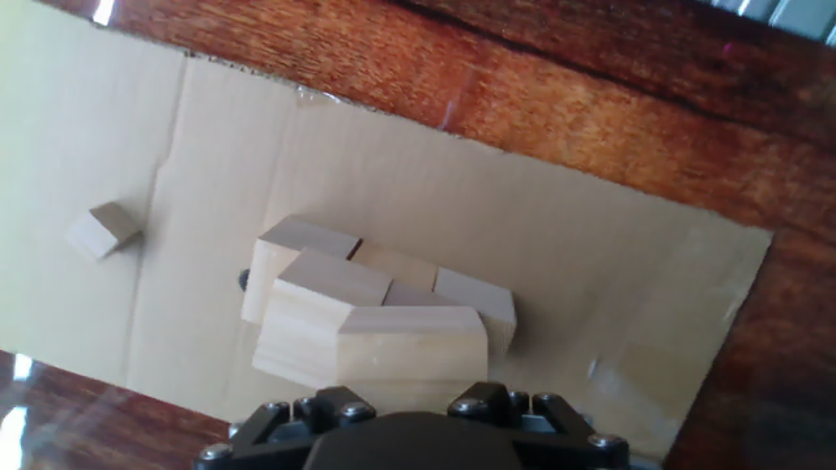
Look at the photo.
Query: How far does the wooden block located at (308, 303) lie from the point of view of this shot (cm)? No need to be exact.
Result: 33 cm
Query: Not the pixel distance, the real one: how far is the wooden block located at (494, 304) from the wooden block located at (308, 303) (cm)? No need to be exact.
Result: 13 cm
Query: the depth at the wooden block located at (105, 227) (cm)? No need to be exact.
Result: 43 cm
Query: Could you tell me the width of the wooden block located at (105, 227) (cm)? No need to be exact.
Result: 4 cm
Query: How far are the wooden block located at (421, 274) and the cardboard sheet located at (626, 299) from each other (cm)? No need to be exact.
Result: 15 cm
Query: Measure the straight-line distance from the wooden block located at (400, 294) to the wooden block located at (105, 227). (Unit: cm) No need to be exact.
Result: 23 cm
